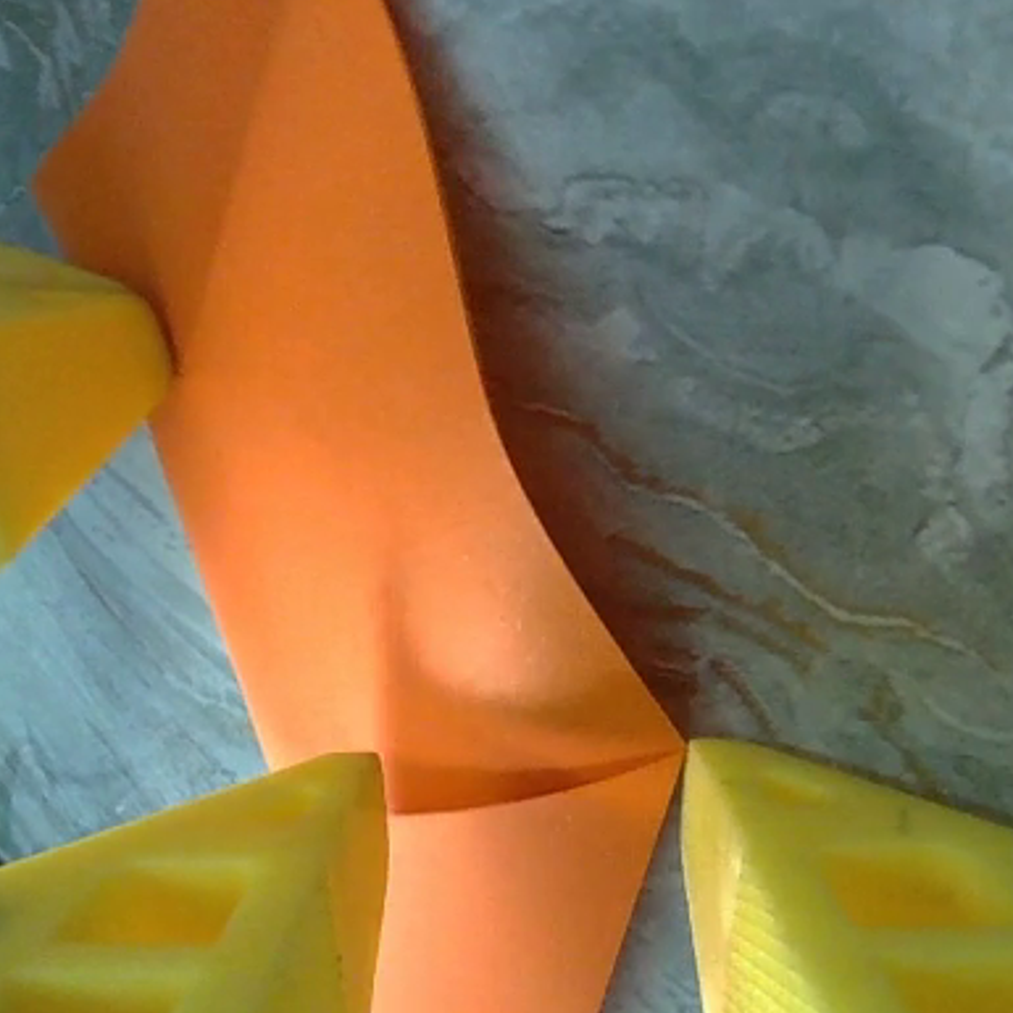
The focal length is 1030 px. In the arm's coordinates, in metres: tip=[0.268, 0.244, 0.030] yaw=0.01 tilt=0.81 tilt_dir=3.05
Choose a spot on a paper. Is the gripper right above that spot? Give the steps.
Paper: at (340, 435)
Spot straight below the gripper: (635, 725)
Offset right in the picture ~ -0.045 m
Offset up in the picture ~ 0.019 m
Picture right, in the arm's axes = (cos(yaw), sin(yaw)) = (cos(0.01), sin(0.01)) = (1.000, 0.010)
Picture up, in the arm's axes = (-sin(yaw), cos(yaw)) = (-0.010, 1.000)
Move = offset right * picture right + offset up * picture up = -0.045 * (1.000, 0.010) + 0.019 * (-0.010, 1.000) = (-0.045, 0.019) m
New position = tip + move = (0.268, 0.244) + (-0.045, 0.019) = (0.223, 0.263) m
Distance to move = sqrt((-0.045)**2 + 0.019**2) = 0.049 m
Lined up (within 0.02 m)? 0.049 >= 0.02, so no
